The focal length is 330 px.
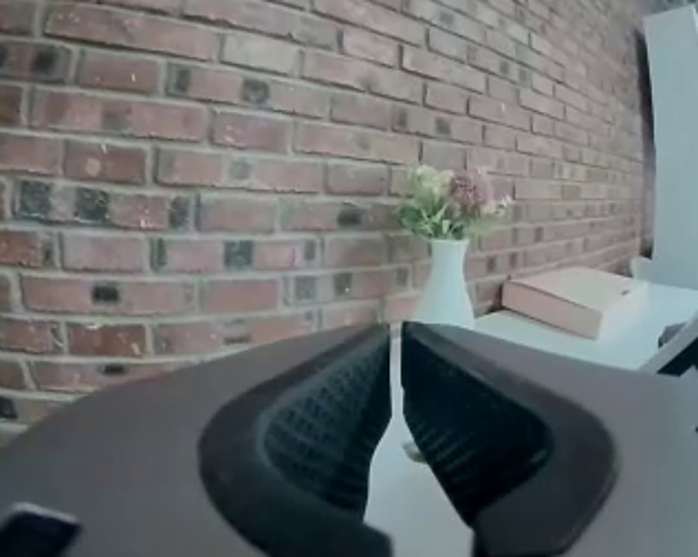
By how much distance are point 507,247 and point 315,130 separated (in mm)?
562

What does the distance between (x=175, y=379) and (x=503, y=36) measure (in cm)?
92.1

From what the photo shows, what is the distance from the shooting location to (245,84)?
1.402ft

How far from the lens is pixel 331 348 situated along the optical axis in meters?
0.10

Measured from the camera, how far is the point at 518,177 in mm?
750

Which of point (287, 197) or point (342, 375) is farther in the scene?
point (287, 197)

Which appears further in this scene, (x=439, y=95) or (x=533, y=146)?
(x=533, y=146)

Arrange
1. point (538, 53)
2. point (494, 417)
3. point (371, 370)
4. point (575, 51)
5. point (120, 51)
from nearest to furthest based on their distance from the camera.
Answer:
1. point (494, 417)
2. point (371, 370)
3. point (120, 51)
4. point (538, 53)
5. point (575, 51)

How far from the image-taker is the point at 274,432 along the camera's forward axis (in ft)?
0.23

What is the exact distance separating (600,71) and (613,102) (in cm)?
16.6

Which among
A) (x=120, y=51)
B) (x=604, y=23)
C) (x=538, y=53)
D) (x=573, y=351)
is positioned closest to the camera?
(x=120, y=51)

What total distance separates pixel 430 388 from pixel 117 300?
0.49m

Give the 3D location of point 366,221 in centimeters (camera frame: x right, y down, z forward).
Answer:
(3.0, -9.8, 58.0)

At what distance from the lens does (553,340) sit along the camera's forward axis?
2.055 ft

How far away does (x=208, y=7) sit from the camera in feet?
1.20

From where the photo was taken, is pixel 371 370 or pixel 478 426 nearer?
pixel 478 426

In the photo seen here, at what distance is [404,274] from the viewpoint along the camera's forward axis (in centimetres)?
64.7

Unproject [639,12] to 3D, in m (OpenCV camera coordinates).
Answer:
(1.663, -1.383, 1.038)

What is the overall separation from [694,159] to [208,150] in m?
1.85

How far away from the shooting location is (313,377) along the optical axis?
0.271 feet

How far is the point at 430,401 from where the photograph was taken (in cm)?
9.9

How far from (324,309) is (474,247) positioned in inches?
14.45

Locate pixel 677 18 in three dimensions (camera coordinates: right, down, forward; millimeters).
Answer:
(1584, -1108, 797)
